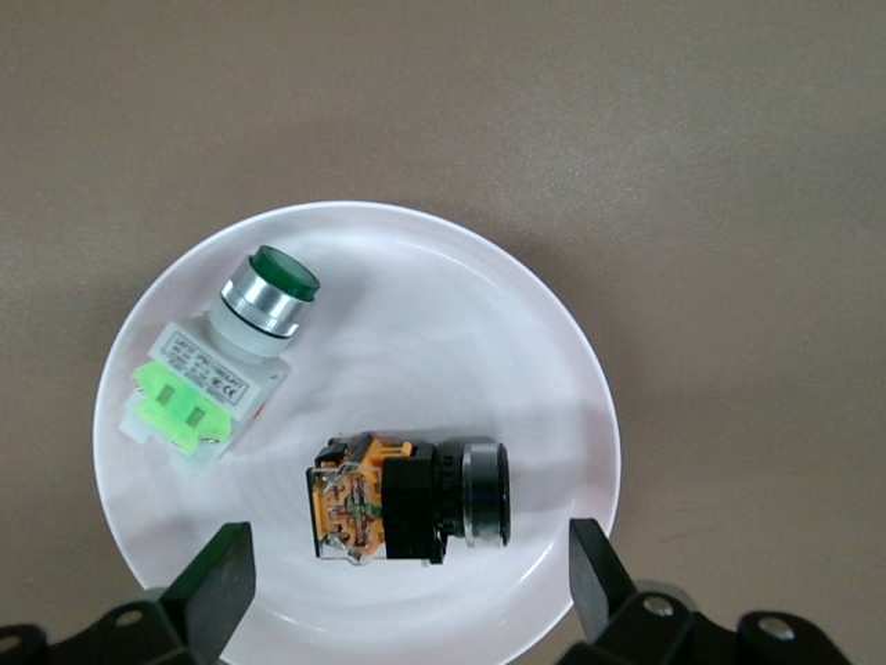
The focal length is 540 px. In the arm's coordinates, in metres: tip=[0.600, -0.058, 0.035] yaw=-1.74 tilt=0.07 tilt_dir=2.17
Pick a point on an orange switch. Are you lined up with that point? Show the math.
Orange switch: pixel (409, 500)
Going straight down, the gripper lands at: (414, 511)
Error right in the image ≈ -0.002 m
Error up in the image ≈ 0.004 m
Image right, in the arm's axes = (cos(yaw), sin(yaw)) = (cos(-1.74), sin(-1.74)) = (-0.168, -0.986)
Image up, in the arm's axes = (-sin(yaw), cos(yaw)) = (0.986, -0.168)
Move = error right × image right + error up × image up = -0.002 × (-0.168, -0.986) + 0.004 × (0.986, -0.168) = (0.004, 0.001) m
Goal = tip + move = (0.600, -0.058) + (0.004, 0.001) = (0.604, -0.057) m
Length of the move = √(0.004² + 0.001²) = 0.004 m
Lined up (within 0.02 m)? 0.004 < 0.02, so yes
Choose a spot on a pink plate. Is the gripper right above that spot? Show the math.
Pink plate: pixel (457, 277)
Going straight down, the gripper lands at: (414, 511)
Error right in the image ≈ 0.014 m
Error up in the image ≈ 0.074 m
Image right, in the arm's axes = (cos(yaw), sin(yaw)) = (cos(-1.74), sin(-1.74)) = (-0.168, -0.986)
Image up, in the arm's axes = (-sin(yaw), cos(yaw)) = (0.986, -0.168)
Move = error right × image right + error up × image up = 0.014 × (-0.168, -0.986) + 0.074 × (0.986, -0.168) = (0.071, -0.026) m
Goal = tip + move = (0.600, -0.058) + (0.071, -0.026) = (0.671, -0.084) m
Length of the move = √(0.071² + (-0.026)²) = 0.076 m
Lined up (within 0.02 m)? 0.076 ≥ 0.02, so no
